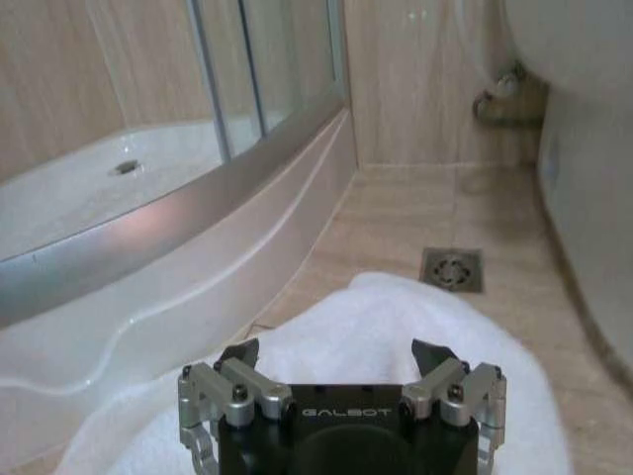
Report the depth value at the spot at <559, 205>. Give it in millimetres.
544 millimetres.

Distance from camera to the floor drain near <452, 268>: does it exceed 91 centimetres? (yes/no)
No.

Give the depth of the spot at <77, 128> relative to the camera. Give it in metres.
1.077 metres.

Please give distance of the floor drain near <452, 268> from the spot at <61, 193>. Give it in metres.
1.057 metres.

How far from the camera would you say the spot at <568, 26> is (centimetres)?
40.7 centimetres.

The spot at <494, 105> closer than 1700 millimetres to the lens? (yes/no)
Yes.

